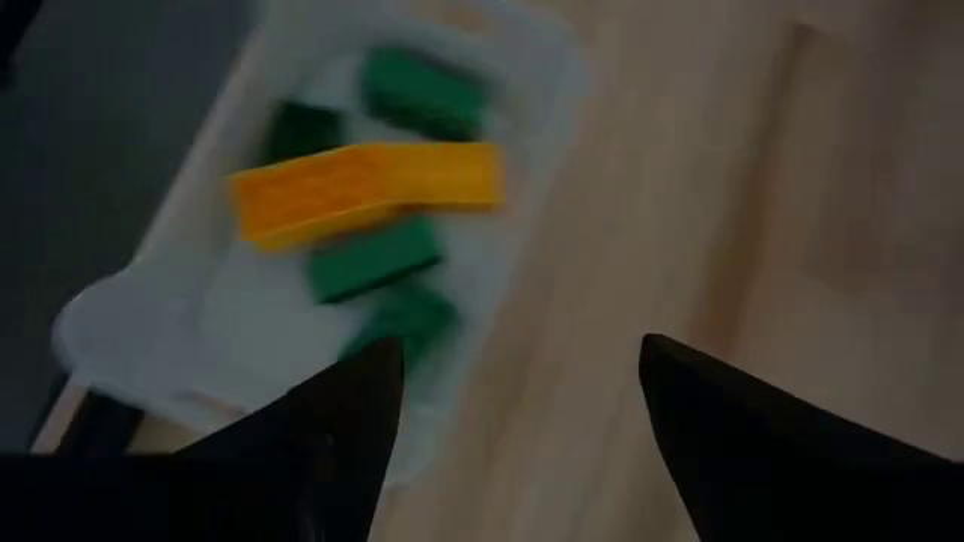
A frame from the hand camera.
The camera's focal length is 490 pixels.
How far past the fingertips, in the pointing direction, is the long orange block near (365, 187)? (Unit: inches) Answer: 4.6
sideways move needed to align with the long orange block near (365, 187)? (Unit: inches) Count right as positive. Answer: -2.5
